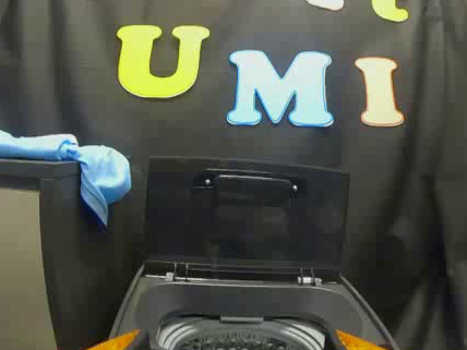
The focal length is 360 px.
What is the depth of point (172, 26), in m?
1.108
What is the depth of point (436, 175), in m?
1.093
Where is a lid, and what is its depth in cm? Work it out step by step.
Pixel: (239, 215)
Edges: (146, 207), (345, 222)
Size in the image = √((345 − 146)² + (222 − 207)²) = 200 px
Physical size ≈ 35.2 cm
Depth = focal length × physical size ÷ size in the image = 360 × 35.2 ÷ 200 = 63.4 cm
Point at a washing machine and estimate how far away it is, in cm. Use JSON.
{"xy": [239, 299], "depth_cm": 59.2}
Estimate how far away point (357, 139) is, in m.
1.177
